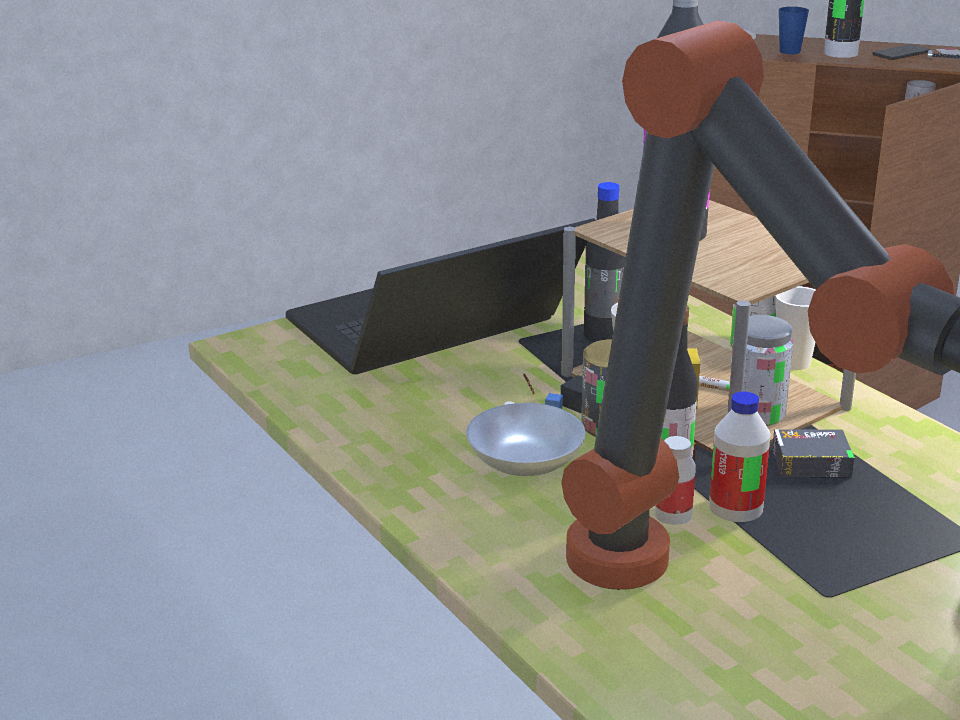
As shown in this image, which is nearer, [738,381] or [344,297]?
[738,381]

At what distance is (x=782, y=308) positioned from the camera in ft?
6.043

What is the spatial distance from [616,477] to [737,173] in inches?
14.41

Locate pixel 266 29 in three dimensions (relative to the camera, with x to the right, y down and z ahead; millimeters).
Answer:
(-617, -955, 3879)

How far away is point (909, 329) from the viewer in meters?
1.093

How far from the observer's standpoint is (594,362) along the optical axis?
1670mm

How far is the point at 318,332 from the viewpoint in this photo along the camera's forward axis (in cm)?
198.1

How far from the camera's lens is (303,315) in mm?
2034

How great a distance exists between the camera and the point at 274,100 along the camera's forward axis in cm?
397.7

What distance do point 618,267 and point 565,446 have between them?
34.6 centimetres

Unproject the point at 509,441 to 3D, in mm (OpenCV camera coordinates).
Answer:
(37, 103, 1702)

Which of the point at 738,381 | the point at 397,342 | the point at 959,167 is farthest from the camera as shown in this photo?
the point at 959,167

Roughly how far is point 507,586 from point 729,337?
68.7 centimetres

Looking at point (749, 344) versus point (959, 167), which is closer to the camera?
point (749, 344)

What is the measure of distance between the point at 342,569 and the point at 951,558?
1.798 meters

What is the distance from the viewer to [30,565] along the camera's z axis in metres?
3.080

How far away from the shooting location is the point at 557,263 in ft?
6.277
